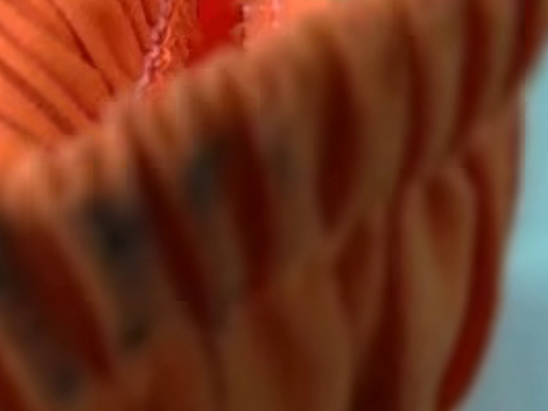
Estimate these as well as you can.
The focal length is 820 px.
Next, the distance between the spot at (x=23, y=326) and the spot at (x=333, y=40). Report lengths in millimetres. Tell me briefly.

Best guess: 49 millimetres.

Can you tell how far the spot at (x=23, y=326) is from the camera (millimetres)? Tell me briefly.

Estimated at 79 millimetres.

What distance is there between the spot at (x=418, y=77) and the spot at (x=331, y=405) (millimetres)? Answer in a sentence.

They're about 40 millimetres apart.

